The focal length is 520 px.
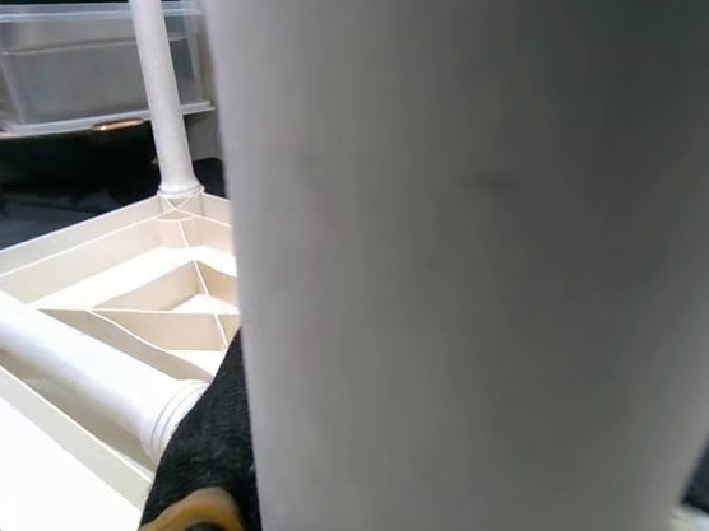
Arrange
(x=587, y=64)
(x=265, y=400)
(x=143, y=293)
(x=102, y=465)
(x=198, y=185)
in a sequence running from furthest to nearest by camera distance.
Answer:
(x=198, y=185), (x=143, y=293), (x=102, y=465), (x=265, y=400), (x=587, y=64)

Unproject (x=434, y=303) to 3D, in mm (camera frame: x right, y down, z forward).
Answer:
(7, 3, 47)

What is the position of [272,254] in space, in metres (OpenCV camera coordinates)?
(-0.008, -0.001, 0.052)

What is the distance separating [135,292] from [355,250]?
0.403 m

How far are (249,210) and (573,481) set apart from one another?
4.4cm

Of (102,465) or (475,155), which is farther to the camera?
(102,465)

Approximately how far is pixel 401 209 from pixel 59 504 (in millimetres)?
266

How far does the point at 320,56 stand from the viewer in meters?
0.042

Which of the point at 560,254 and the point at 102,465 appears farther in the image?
the point at 102,465

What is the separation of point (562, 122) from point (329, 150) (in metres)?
0.019

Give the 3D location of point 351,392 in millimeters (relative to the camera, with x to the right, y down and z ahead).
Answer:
(0, 13, 52)

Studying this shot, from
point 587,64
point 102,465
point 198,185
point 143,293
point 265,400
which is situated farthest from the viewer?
point 198,185

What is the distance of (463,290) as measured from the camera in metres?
0.046

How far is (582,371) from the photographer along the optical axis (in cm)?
4.9

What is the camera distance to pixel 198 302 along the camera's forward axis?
42.5cm

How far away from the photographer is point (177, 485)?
66mm

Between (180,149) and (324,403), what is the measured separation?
1.860 feet

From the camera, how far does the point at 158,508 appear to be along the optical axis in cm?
6.5

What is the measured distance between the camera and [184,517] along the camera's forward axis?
0.063 metres

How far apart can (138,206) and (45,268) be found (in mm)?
129

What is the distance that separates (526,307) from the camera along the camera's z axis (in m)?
0.047

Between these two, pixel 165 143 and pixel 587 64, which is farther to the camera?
pixel 165 143

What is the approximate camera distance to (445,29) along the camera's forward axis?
38 millimetres
